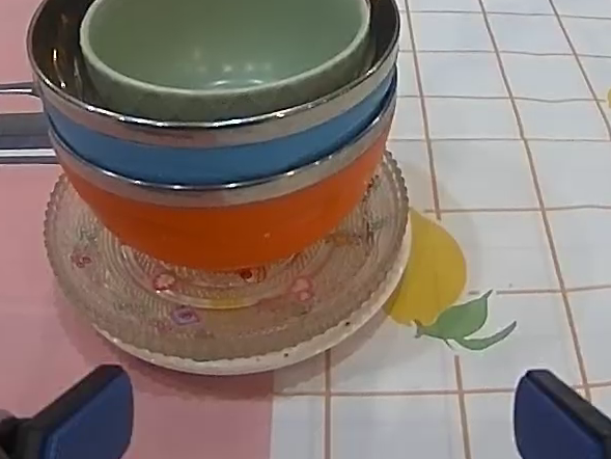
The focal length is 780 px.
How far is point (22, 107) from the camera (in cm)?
41.5
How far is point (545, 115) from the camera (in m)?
0.404
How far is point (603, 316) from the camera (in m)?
0.307
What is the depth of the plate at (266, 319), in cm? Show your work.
Physical span: about 13.6 cm
Edges: (58, 283), (406, 256)
Span in the image = sqrt((406 - 58)^2 + (283 - 256)^2) = 349 px
Distance = focal length * physical span / span in the image = 780 * 13.6 / 349 = 30.4 cm
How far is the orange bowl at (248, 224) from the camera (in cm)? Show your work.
Physical span: about 9.4 cm
Edges: (92, 209), (371, 177)
Span in the image = sqrt((371 - 92)^2 + (209 - 177)^2) = 281 px
Distance = focal length * physical span / span in the image = 780 * 9.4 / 281 = 26.1 cm
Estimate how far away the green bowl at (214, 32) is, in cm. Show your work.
Physical span: about 9.5 cm
Edges: (81, 46), (368, 22)
Span in the image = sqrt((368 - 81)^2 + (46 - 22)^2) = 288 px
Distance = focal length * physical span / span in the image = 780 * 9.5 / 288 = 25.7 cm
